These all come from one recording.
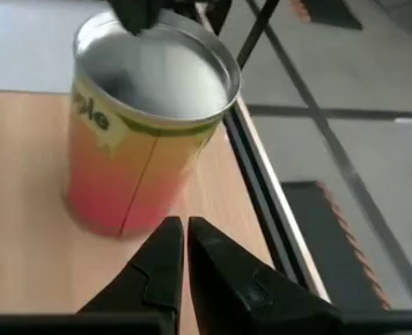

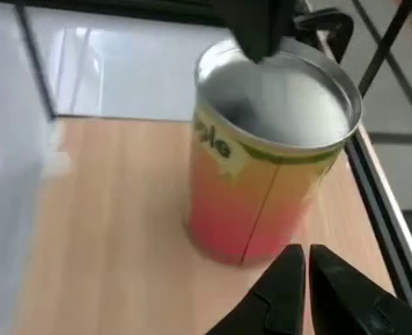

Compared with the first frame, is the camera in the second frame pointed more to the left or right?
Left

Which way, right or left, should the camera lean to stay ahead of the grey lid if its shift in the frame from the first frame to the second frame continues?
Right

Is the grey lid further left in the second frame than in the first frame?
No

